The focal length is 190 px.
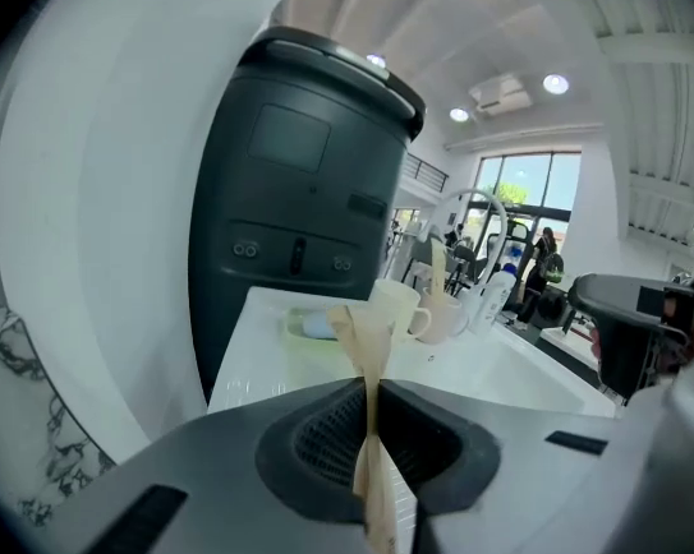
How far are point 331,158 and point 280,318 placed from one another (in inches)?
13.63

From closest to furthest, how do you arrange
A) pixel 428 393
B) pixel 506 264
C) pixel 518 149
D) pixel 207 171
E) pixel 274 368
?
pixel 428 393 < pixel 274 368 < pixel 207 171 < pixel 506 264 < pixel 518 149

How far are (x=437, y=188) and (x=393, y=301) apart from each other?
6806mm

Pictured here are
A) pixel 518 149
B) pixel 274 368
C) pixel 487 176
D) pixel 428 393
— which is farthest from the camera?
pixel 487 176

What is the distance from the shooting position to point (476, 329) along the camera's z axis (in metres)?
0.430

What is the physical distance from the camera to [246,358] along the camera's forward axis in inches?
7.52

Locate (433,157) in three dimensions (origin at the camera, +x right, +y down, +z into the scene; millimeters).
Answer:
(2668, -3858, 5217)

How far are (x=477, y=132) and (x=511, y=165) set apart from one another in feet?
4.647

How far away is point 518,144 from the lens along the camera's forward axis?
3329 millimetres

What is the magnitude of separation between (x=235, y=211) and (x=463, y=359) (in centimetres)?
61.4

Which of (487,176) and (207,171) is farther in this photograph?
(487,176)

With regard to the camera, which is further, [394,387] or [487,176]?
[487,176]

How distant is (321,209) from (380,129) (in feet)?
0.837

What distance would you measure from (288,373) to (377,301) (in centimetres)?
16.7

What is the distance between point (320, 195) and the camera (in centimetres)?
41.2

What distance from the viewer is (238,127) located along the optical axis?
1.021 feet

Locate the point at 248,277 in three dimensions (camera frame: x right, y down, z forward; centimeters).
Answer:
(-22.1, 0.0, 41.4)

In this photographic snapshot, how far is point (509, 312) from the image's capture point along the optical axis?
1.484 meters

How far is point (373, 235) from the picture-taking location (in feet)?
1.680

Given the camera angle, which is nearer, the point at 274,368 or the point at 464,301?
the point at 274,368

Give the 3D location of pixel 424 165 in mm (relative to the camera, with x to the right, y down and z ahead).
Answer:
(2365, -3557, 5285)

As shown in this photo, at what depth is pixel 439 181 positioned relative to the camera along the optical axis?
5.580 meters

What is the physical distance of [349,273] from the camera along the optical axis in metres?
0.515
